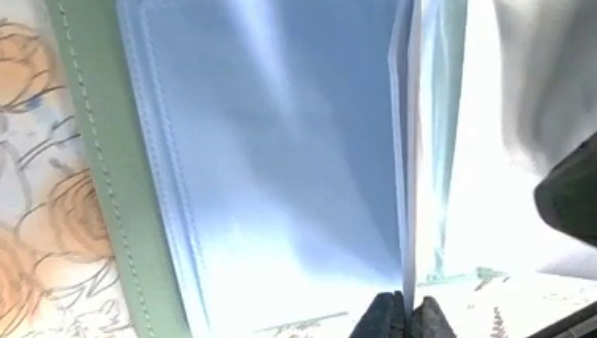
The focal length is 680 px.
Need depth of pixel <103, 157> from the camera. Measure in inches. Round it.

7 inches

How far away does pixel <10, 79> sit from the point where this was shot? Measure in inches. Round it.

6 inches

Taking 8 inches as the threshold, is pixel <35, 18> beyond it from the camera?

nope

